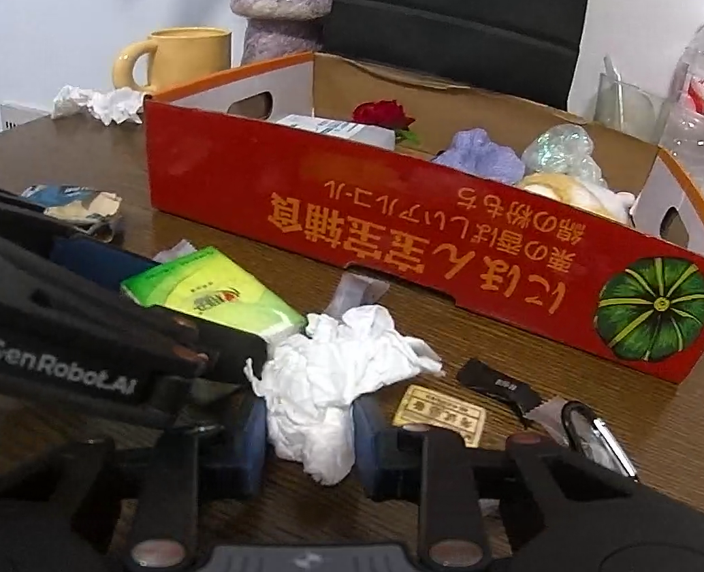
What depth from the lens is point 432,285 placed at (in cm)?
24.8

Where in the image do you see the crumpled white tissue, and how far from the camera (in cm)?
(336, 378), 14.0 cm

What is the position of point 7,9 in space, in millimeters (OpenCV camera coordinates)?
(-791, -654, 850)

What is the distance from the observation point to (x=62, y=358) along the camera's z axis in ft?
0.294

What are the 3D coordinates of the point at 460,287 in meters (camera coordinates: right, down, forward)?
(0.053, 0.001, 0.243)

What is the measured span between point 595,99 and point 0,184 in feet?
1.945

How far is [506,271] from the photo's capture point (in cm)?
22.8

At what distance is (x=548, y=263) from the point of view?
218 mm

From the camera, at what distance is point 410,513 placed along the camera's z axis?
0.502ft

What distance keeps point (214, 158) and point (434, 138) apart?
23.7cm

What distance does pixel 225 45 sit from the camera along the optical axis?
49.3 cm

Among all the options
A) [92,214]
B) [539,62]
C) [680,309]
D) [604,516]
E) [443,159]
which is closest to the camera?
[604,516]

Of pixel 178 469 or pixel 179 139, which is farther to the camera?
pixel 179 139

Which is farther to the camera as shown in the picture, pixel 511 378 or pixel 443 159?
pixel 443 159

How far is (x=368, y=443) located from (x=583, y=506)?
0.050m

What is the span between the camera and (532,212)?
20.9 cm

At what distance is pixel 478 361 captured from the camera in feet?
0.706

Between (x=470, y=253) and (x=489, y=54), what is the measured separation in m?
0.297
